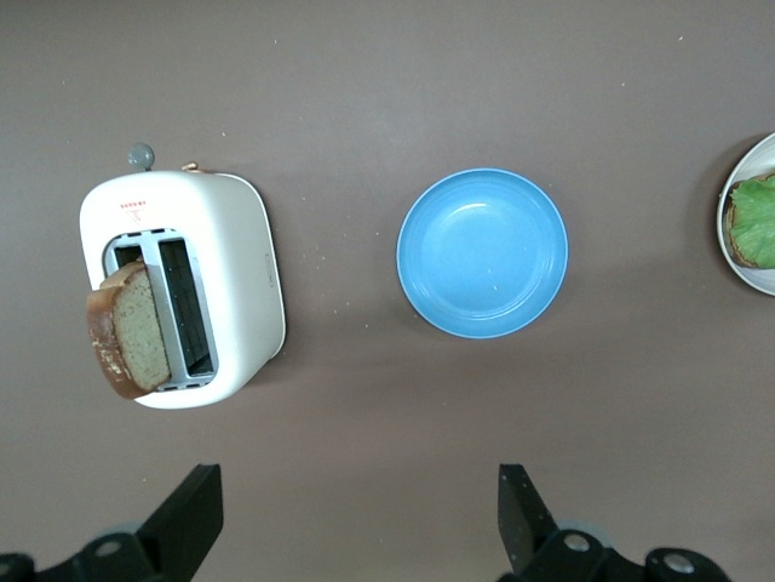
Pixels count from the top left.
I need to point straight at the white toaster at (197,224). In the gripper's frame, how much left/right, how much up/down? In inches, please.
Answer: It's 6.4 inches left and 4.0 inches up in the gripper's frame.
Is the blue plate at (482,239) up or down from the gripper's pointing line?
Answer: To aim directly at the blue plate at (482,239), the end effector must shift, in its own frame, up.
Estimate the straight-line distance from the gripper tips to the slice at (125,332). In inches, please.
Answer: roughly 11.8 inches
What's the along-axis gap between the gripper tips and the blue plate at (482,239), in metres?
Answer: Estimated 0.406 metres.
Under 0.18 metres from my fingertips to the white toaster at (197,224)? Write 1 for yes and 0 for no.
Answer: 0
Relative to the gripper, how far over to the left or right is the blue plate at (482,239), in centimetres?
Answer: 11.8 centimetres right or so.
